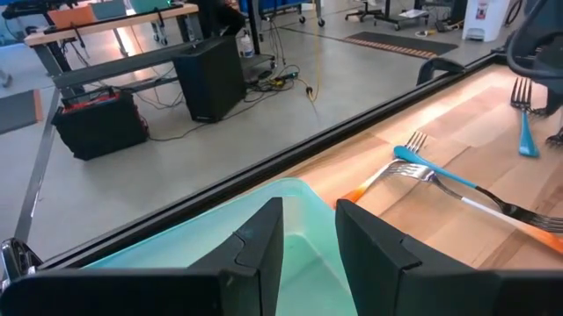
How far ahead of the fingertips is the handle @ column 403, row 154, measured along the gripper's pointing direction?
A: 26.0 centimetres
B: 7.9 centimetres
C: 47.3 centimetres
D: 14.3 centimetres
A
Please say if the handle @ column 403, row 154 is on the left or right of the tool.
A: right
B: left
A
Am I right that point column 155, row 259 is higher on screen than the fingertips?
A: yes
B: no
B
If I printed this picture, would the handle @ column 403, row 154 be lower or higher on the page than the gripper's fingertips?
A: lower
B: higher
B
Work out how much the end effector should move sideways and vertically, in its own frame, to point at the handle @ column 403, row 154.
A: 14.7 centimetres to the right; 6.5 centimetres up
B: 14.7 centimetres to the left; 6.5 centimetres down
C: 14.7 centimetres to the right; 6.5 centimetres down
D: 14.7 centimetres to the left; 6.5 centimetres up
C
